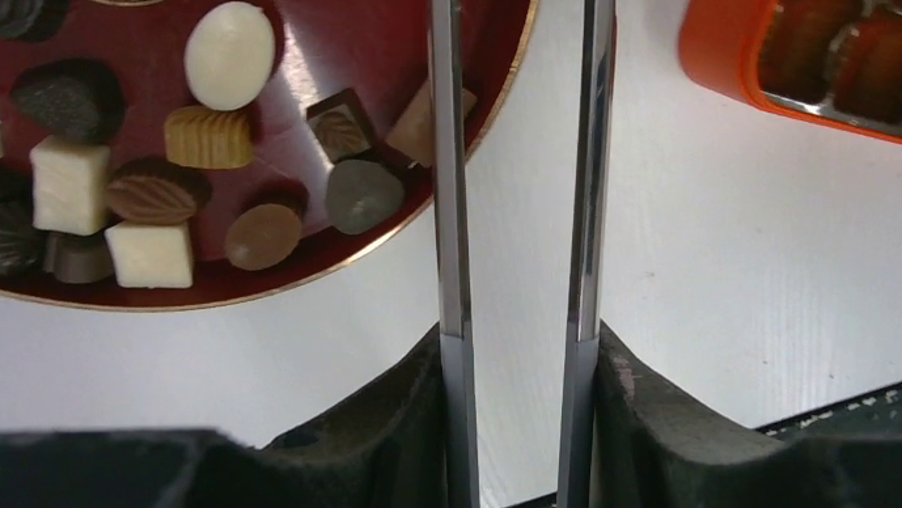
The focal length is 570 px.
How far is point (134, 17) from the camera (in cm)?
20.6
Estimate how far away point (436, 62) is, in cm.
9.9
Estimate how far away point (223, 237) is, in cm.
24.8
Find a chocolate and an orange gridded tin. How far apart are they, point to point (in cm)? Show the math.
Chocolate: pixel (67, 93), depth ~ 19.8 cm
Orange gridded tin: pixel (892, 37), depth ~ 24.5 cm
Offset across the image ~ 32.4 cm
Depth offset = 24.5 - 19.8 = 4.7 cm
Distance = sqrt(offset across the image**2 + depth offset**2) = sqrt(32.4**2 + 4.7**2) = 32.7 cm
